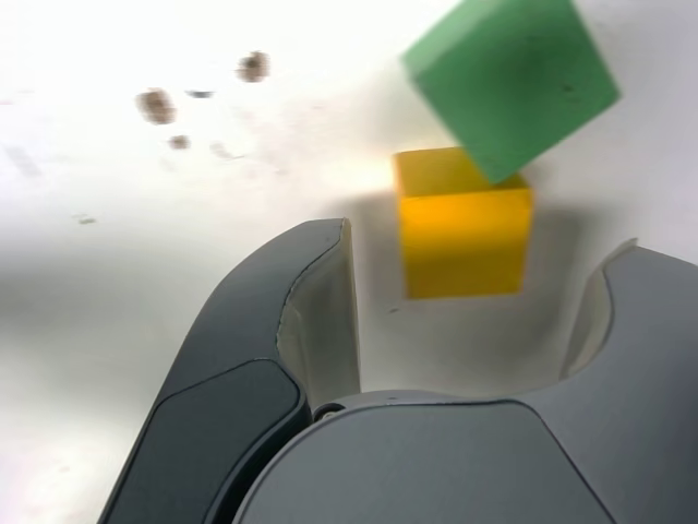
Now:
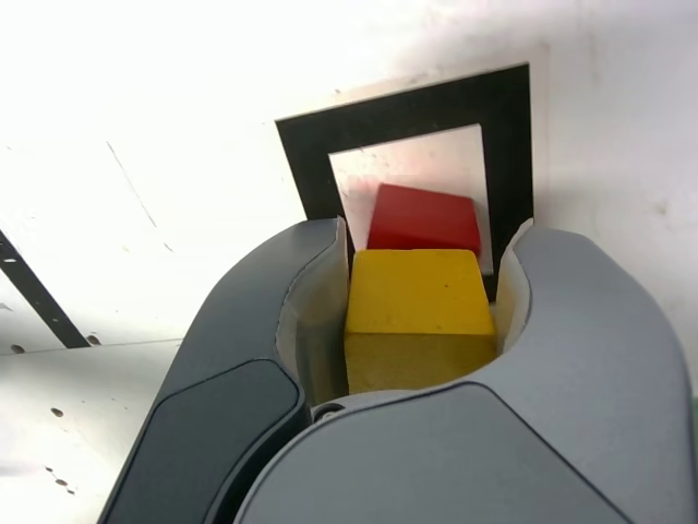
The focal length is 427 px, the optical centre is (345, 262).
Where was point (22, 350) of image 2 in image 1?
out of view
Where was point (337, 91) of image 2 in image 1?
out of view
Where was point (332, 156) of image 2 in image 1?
out of view
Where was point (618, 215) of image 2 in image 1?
out of view
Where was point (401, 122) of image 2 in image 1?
out of view
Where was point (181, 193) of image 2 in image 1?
out of view
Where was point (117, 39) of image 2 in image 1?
out of view
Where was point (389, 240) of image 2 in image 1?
moved
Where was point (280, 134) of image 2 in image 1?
out of view
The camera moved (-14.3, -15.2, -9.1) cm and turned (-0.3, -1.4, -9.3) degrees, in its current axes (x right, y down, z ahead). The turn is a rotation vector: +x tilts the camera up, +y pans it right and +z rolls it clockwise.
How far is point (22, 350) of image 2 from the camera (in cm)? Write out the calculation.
In image 1: out of view, so can't triangulate
Depth ~ 28.5 cm
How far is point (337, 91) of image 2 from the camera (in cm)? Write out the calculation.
In image 1: out of view, so can't triangulate
Depth ~ 16.3 cm
